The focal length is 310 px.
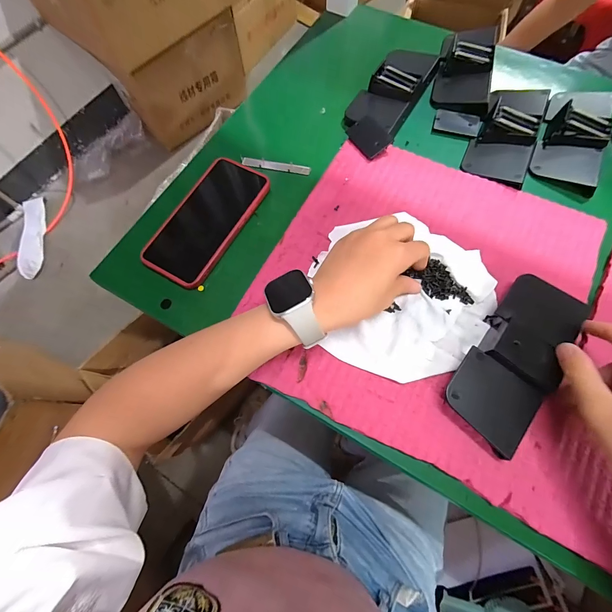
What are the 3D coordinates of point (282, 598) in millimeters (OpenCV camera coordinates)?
(-20, 245, 256)

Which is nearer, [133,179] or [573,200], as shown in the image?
[573,200]

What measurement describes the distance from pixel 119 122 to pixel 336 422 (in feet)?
5.971

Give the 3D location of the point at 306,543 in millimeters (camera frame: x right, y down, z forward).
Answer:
(0, 282, 363)

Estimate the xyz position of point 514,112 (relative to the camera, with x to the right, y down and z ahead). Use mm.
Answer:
(256, -238, 376)

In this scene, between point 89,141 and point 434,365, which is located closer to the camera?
point 434,365

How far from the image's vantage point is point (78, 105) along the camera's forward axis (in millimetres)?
1302

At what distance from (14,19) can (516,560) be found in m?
2.131

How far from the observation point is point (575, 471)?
0.851 feet

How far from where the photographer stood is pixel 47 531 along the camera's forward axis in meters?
0.175

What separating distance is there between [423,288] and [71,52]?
1.645 m

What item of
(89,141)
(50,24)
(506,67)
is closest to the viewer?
(506,67)

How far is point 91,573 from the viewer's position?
0.168 meters

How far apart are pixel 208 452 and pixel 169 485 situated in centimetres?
13.9

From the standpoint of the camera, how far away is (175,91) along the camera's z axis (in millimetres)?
1243

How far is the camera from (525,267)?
1.081 ft

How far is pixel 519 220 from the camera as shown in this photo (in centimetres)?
35.0

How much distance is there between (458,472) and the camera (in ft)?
0.866

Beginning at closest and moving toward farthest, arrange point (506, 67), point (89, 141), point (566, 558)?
point (566, 558)
point (506, 67)
point (89, 141)

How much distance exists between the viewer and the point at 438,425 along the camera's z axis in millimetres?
276

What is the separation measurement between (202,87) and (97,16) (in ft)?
1.681

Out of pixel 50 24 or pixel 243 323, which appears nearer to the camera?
pixel 243 323

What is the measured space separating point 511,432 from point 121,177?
170.2 cm
